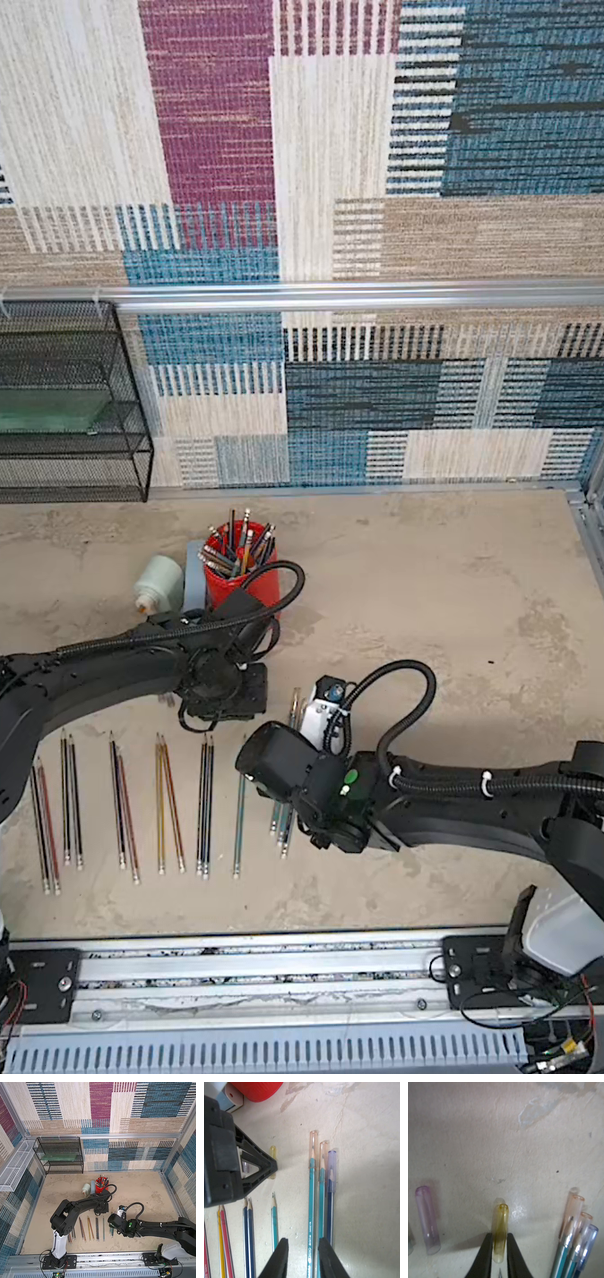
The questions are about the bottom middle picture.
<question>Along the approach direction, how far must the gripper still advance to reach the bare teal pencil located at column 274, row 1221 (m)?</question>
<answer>0.058 m.</answer>
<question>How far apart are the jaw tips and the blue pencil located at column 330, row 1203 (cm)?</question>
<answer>5.9 cm.</answer>
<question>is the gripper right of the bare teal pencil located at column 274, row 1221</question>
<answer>Yep.</answer>
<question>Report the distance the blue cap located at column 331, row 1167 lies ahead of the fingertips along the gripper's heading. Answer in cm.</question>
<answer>7.1 cm.</answer>
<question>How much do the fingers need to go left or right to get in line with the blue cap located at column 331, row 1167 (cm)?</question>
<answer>Right by 3.3 cm.</answer>
